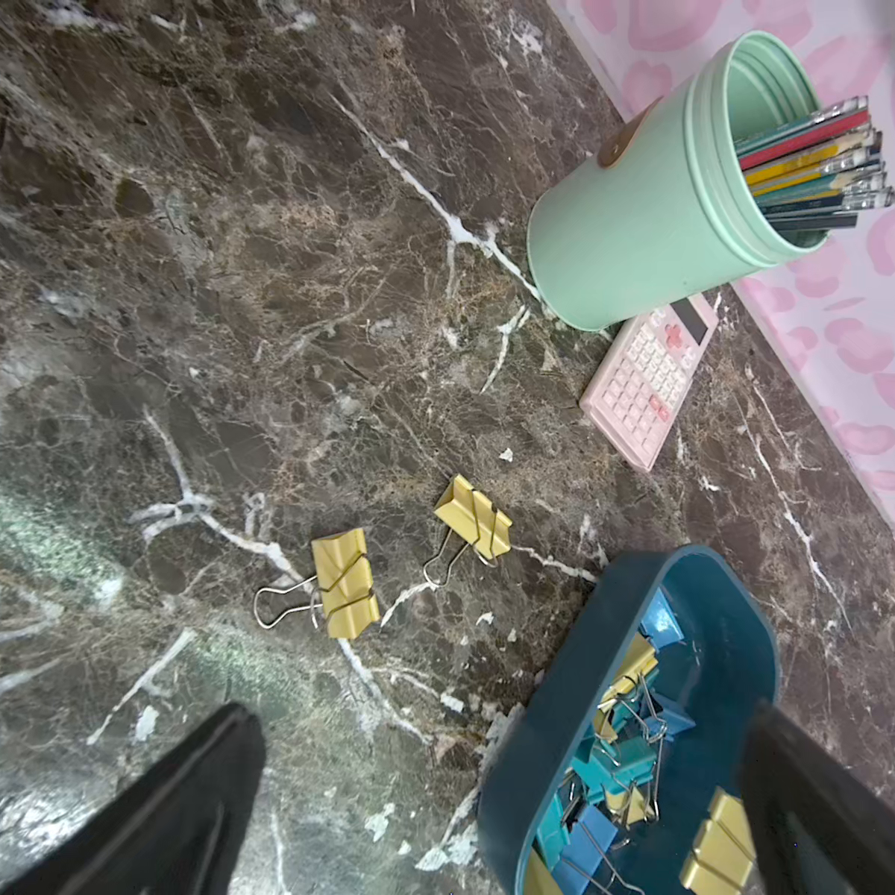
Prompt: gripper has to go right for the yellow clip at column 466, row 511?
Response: no

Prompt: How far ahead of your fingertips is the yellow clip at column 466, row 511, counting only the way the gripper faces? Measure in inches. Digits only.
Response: 7.5

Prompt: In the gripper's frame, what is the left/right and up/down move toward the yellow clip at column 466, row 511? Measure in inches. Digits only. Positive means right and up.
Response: (-0.7, -3.2)

